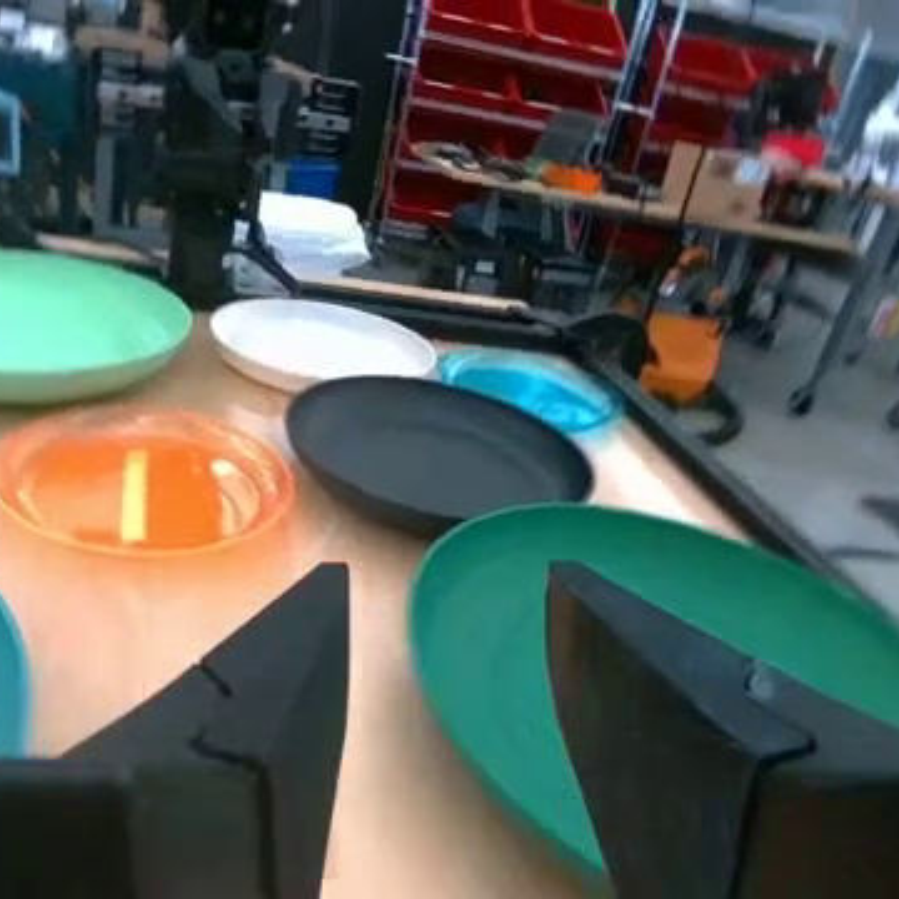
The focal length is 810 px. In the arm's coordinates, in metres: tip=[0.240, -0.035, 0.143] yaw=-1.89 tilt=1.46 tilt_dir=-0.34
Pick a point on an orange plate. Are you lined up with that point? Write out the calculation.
Orange plate: at (126, 483)
Going straight down, the gripper lands: below the picture
Gap right in the picture ≈ -0.113 m
Gap up in the picture ≈ 0.297 m
Picture right, in the arm's axes = (cos(yaw), sin(yaw)) = (cos(-1.89), sin(-1.89)) = (-0.314, -0.949)
Picture up, in the arm's axes = (-sin(yaw), cos(yaw)) = (0.949, -0.314)
Move = gap right × picture right + gap up × picture up = -0.113 × (-0.314, -0.949) + 0.297 × (0.949, -0.314) = (0.317, 0.014) m
New position = tip + move = (0.240, -0.035) + (0.317, 0.014) = (0.557, -0.021) m
Distance to move = √(0.317² + 0.014²) = 0.317 m
Lined up (within 0.02 m)? 0.317 ≥ 0.02, so no
